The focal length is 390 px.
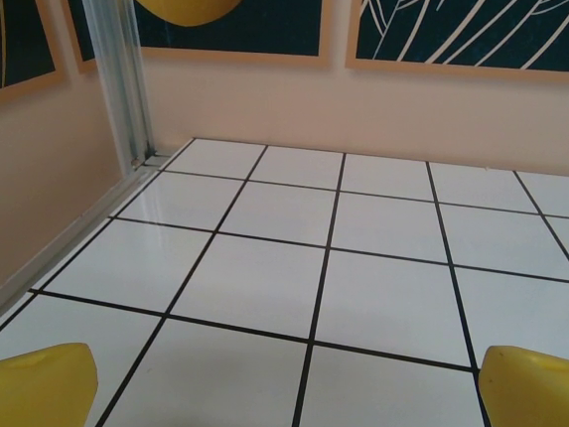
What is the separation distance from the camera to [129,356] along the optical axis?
0.23 m

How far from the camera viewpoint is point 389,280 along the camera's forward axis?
11.73 inches

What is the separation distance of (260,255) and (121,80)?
305mm

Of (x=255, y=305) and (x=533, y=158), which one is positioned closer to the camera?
(x=255, y=305)

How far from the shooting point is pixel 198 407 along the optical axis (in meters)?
0.21

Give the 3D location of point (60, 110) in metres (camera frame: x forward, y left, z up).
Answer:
(0.399, 0.229, 0.105)

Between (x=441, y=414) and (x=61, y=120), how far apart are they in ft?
1.38

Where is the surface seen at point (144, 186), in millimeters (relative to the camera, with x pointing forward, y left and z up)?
(416, 149, 29)

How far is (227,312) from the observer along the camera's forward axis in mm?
268

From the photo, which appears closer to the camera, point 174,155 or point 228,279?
point 228,279

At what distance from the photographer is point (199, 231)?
347 mm

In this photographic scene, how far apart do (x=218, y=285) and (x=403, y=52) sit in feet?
1.05

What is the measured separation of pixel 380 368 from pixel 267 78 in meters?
0.36

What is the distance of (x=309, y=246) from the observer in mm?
332

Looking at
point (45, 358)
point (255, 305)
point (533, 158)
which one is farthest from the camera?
point (533, 158)

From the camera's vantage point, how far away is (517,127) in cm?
44.6

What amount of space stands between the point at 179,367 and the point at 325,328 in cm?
9.5

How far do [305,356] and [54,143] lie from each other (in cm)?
32.9

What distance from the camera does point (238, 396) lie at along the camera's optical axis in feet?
0.70

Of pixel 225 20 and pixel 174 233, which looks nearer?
pixel 174 233

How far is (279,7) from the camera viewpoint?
428 mm

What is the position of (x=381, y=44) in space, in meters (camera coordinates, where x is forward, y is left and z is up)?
(0.428, -0.106, 0.184)

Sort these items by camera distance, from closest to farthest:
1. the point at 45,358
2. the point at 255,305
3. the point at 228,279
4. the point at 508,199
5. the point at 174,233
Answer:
the point at 45,358
the point at 255,305
the point at 228,279
the point at 174,233
the point at 508,199
